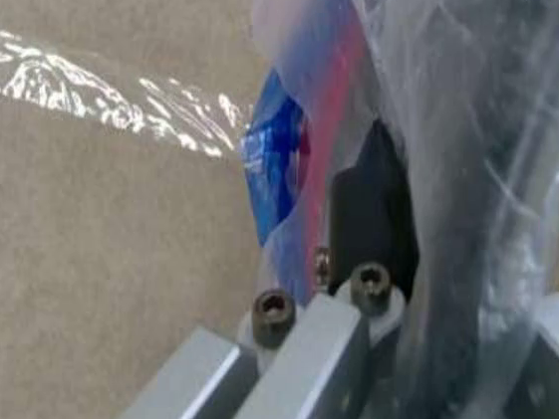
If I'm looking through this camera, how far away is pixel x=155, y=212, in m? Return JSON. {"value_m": 0.447}
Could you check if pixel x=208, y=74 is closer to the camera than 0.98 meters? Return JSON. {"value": true}
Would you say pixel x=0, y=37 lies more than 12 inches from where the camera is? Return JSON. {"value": true}
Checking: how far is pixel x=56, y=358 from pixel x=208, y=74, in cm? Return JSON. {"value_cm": 21.9}
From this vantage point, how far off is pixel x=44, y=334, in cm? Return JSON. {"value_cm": 43.0}
